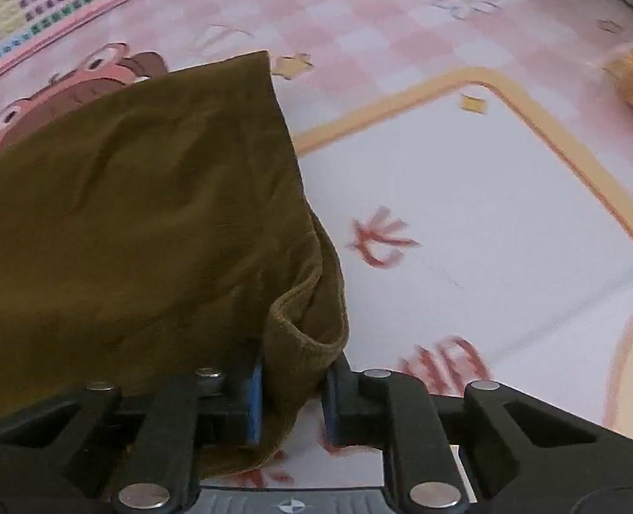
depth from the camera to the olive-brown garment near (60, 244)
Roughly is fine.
~0.21 metres
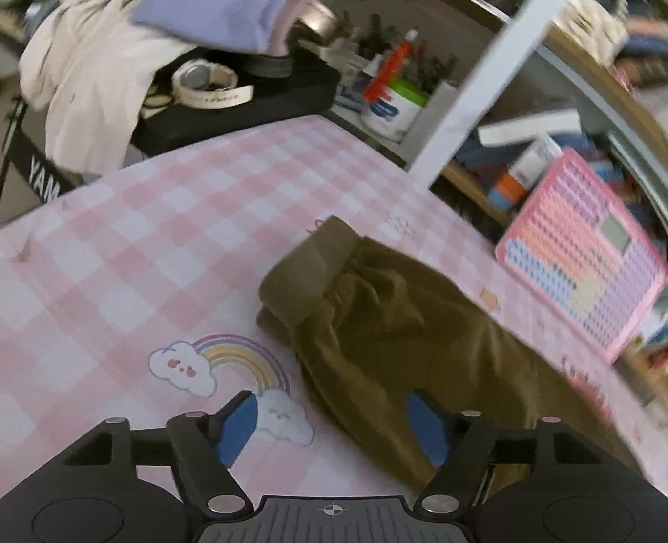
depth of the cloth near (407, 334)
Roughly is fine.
~0.24 metres
